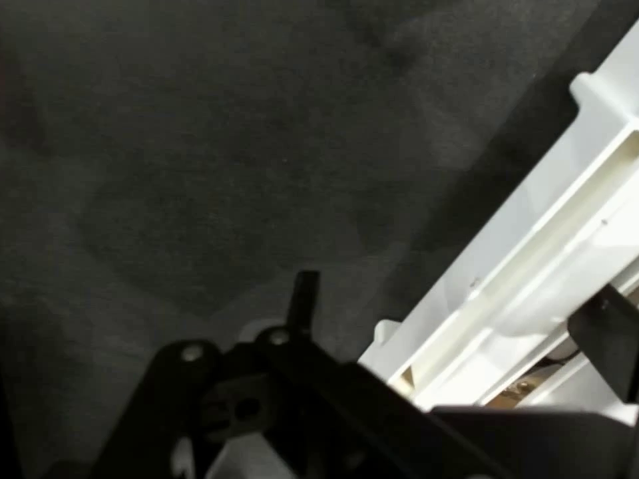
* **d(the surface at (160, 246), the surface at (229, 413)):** 111 millimeters
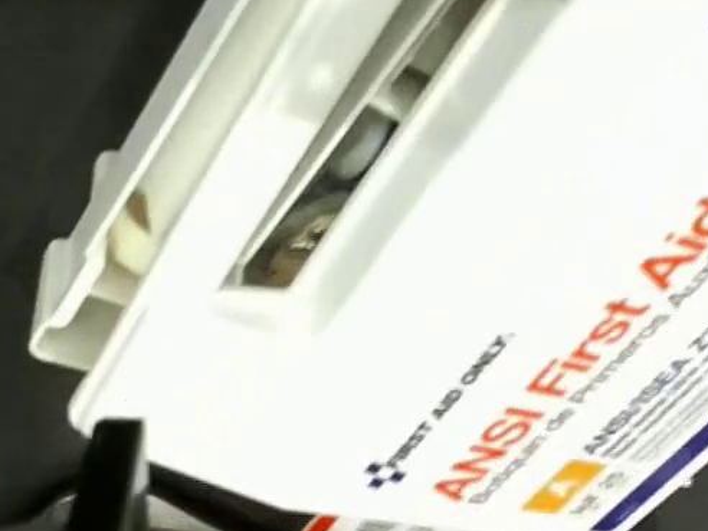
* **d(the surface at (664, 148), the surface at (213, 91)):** 103 millimeters
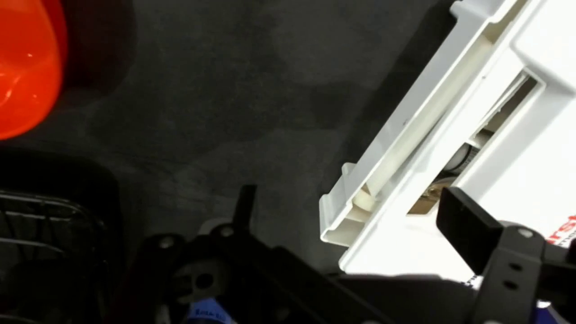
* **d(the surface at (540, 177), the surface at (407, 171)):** 72 millimeters
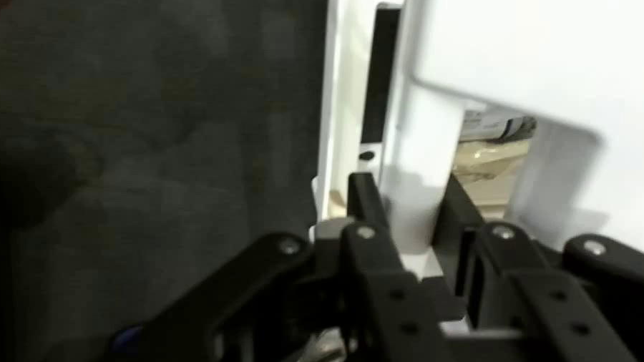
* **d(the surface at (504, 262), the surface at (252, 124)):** 189 millimeters
